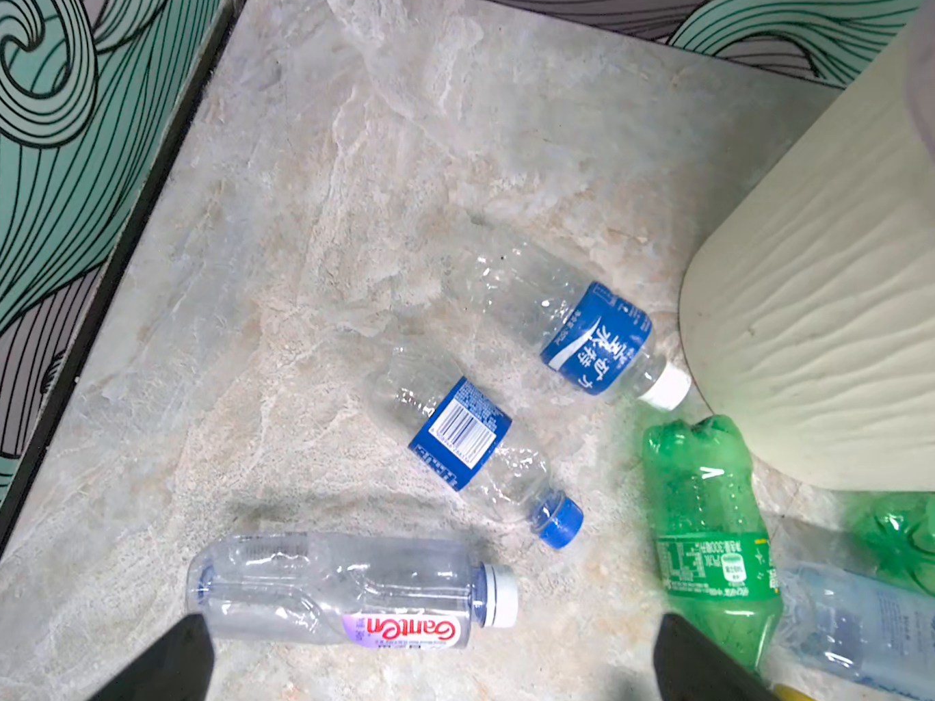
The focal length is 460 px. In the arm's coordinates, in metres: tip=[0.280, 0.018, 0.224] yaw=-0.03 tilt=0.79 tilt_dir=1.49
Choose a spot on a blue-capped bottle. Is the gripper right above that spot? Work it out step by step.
Blue-capped bottle: at (485, 457)
Spot straight below the gripper: (410, 572)
Gap right in the image ≈ 0.043 m
Gap up in the image ≈ 0.058 m
Image right, in the arm's axes = (cos(yaw), sin(yaw)) = (cos(-0.03), sin(-0.03)) = (1.000, -0.030)
Image up, in the arm's axes = (-sin(yaw), cos(yaw)) = (0.030, 1.000)
Move = gap right · image right + gap up · image up = 0.043 · (1.000, -0.030) + 0.058 · (0.030, 1.000) = (0.045, 0.057) m
Goal = tip + move = (0.280, 0.018) + (0.045, 0.057) = (0.325, 0.075) m
Length of the move = √(0.045² + 0.057²) = 0.073 m
Lined up (within 0.02 m)? 0.073 ≥ 0.02, so no
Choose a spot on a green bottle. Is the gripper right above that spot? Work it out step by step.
Green bottle: at (713, 543)
Spot straight below the gripper: (410, 572)
Gap right in the image ≈ 0.174 m
Gap up in the image ≈ 0.013 m
Image right, in the arm's axes = (cos(yaw), sin(yaw)) = (cos(-0.03), sin(-0.03)) = (1.000, -0.030)
Image up, in the arm's axes = (-sin(yaw), cos(yaw)) = (0.030, 1.000)
Move = gap right · image right + gap up · image up = 0.174 · (1.000, -0.030) + 0.013 · (0.030, 1.000) = (0.174, 0.008) m
Goal = tip + move = (0.280, 0.018) + (0.174, 0.008) = (0.454, 0.026) m
Length of the move = √(0.174² + 0.008²) = 0.174 m
Lined up (within 0.02 m)? 0.174 ≥ 0.02, so no
